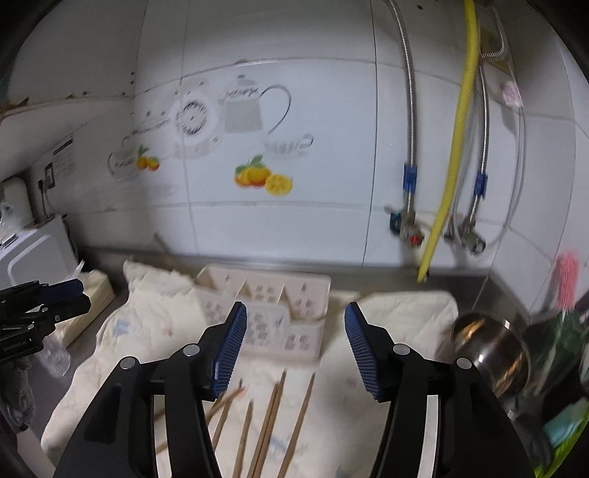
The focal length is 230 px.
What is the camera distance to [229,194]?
0.38m

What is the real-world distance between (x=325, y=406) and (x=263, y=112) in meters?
0.46

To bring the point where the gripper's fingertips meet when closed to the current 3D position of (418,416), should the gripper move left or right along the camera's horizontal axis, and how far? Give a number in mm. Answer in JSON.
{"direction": "right", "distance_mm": 35}

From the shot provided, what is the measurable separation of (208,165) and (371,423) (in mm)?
489

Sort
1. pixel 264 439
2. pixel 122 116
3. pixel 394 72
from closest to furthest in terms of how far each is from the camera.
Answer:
pixel 264 439 < pixel 394 72 < pixel 122 116

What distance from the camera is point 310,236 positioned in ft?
1.32

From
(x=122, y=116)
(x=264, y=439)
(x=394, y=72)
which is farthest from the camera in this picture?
(x=122, y=116)

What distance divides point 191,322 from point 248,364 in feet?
0.52

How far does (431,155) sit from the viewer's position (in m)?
0.30

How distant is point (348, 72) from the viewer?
0.26 metres

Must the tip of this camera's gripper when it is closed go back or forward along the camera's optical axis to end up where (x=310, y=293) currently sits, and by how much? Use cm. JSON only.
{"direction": "forward", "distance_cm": 20.6}

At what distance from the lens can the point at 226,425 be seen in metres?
0.24

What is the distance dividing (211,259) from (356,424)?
0.39 meters

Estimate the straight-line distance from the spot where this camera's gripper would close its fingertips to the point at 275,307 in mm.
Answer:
156

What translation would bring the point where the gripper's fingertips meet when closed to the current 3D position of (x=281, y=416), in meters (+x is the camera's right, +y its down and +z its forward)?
(-0.018, 0.200, 0.129)

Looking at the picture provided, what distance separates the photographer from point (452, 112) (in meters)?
0.26

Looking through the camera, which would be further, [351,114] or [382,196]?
[382,196]

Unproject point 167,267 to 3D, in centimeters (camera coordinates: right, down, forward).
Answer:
(-27.3, 3.9, 43.6)

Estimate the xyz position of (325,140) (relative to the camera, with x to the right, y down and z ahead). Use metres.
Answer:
(0.049, -0.170, 0.321)

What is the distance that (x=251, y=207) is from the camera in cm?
38.9

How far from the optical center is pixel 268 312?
11.25 inches

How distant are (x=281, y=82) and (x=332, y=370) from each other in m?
0.47

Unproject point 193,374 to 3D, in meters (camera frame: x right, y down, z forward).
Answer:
(-0.035, 0.043, 0.064)

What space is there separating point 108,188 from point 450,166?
2.315ft

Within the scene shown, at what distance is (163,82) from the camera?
0.928 ft

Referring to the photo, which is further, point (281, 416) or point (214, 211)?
point (214, 211)
